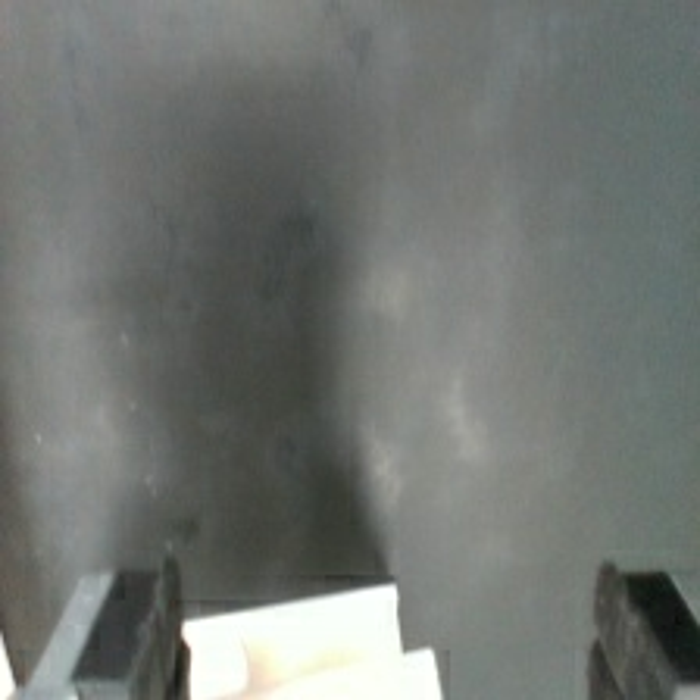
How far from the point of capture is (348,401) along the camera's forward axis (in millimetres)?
150

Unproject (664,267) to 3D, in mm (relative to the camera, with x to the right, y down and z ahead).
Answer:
(94, -13, 151)

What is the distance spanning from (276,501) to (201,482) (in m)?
0.02

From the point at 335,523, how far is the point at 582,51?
0.11 m

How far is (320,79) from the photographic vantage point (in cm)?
12.2

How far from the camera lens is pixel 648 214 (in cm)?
14.5

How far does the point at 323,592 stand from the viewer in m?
0.17

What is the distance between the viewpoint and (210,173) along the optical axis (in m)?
0.12

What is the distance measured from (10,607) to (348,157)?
133mm

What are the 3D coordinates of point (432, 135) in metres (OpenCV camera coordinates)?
(0.021, -0.031, 0.130)

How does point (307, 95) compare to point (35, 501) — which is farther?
point (35, 501)

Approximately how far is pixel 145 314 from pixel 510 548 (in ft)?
0.42

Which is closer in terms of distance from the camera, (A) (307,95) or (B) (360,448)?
(A) (307,95)

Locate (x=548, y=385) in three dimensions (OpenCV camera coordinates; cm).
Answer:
(6.2, 0.7, 15.8)

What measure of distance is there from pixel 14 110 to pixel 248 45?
5.5 centimetres

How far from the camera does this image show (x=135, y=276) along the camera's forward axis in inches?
5.14

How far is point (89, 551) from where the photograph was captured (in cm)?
15.4

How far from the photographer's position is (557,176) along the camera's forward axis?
138 millimetres

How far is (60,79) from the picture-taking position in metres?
0.12

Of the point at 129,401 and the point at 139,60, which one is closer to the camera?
the point at 139,60
